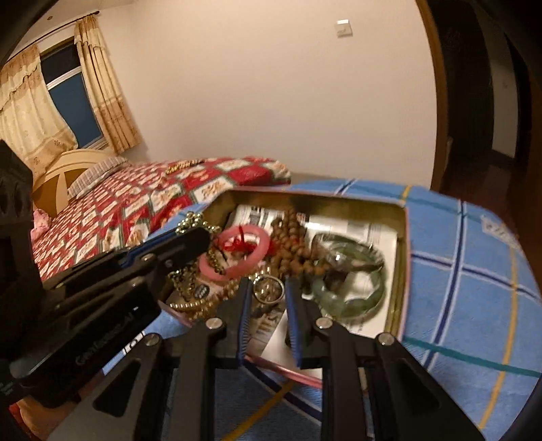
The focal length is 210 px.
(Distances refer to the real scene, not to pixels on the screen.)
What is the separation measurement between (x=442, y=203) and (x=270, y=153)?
140.7 centimetres

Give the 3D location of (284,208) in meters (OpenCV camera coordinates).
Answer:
(0.021, -0.026, 0.225)

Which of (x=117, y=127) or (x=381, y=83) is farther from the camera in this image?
(x=117, y=127)

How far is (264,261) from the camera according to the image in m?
0.189

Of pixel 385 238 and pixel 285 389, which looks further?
pixel 385 238

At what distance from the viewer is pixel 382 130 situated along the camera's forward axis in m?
0.893

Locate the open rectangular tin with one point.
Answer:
(403, 258)

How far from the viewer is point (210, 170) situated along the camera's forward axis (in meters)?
0.487

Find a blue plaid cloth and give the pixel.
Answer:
(467, 258)

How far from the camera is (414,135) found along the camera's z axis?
792mm

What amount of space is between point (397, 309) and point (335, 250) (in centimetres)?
6.3

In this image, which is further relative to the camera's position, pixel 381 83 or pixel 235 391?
pixel 381 83

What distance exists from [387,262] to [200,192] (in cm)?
35.8

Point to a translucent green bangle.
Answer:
[352,282]

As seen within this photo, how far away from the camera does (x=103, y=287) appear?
3.07 inches

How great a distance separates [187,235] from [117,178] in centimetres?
127.6

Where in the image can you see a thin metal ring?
(269, 288)

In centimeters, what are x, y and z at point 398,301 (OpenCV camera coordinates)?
(8.7, 4.5, 10.8)

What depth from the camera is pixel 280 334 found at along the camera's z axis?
0.143m

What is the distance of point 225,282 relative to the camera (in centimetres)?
17.9

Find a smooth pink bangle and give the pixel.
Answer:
[234, 254]

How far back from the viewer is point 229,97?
4.226 feet
